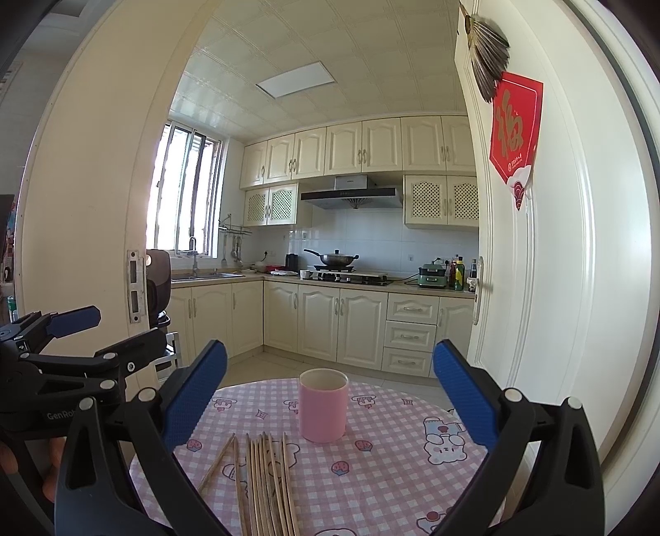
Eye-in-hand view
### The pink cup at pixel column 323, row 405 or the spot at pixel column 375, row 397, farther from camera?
the spot at pixel column 375, row 397

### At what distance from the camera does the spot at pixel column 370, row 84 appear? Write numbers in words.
one hundred fifty-seven centimetres

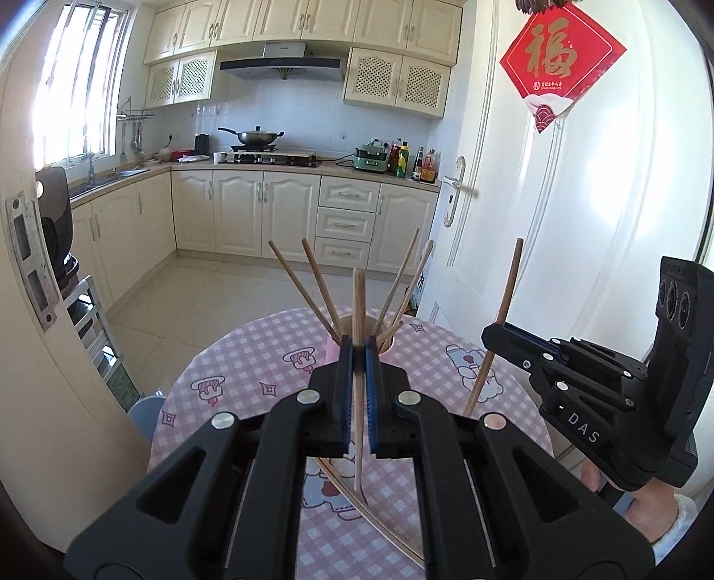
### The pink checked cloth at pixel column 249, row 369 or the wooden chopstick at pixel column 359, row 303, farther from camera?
the pink checked cloth

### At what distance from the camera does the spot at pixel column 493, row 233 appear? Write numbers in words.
sixty-eight centimetres

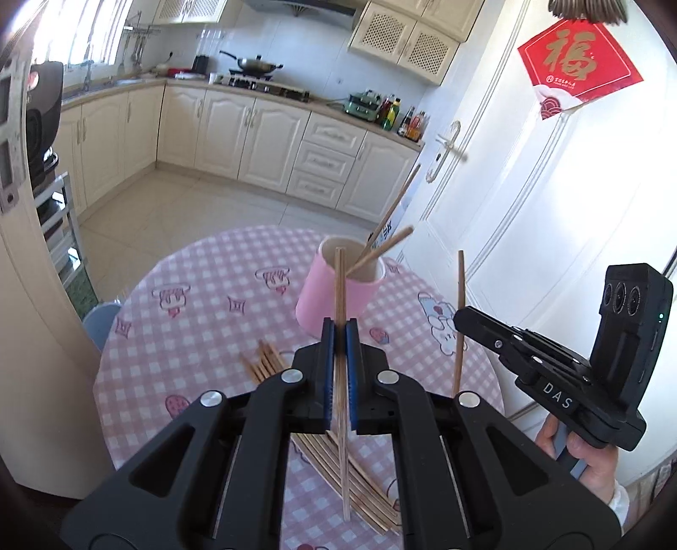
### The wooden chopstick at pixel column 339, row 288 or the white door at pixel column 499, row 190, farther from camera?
the white door

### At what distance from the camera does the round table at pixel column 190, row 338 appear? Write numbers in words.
twenty-five centimetres

